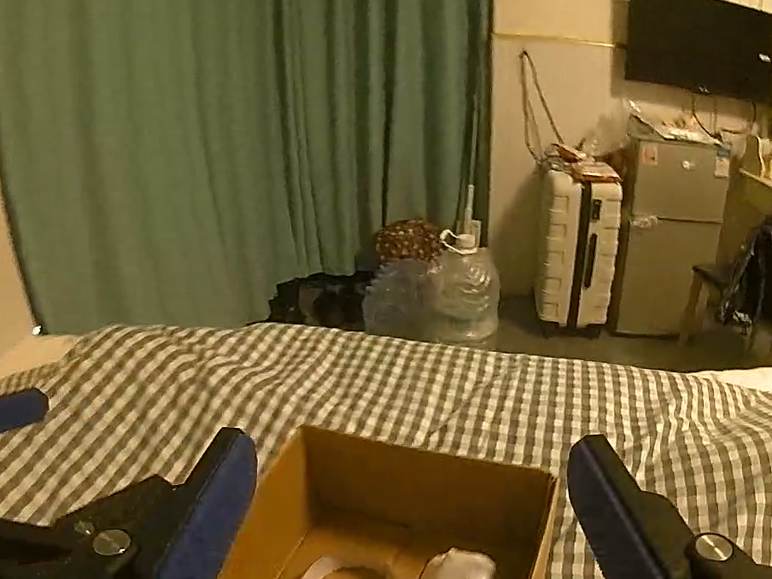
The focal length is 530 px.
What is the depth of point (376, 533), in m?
0.443
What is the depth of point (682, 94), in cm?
189.2
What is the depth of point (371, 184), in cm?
234.7
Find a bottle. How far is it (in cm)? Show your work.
Pixel: (464, 301)
Edge pixels: (432, 286), (499, 289)
Size in pixels = √((499 - 432)² + (289 - 286)²) = 67 px
Physical size ≈ 23.2 cm
Depth = focal length × physical size / size in pixels = 530 × 23.2 / 67 = 183.5 cm
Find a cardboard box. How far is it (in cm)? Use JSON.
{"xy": [369, 502], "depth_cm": 44.4}
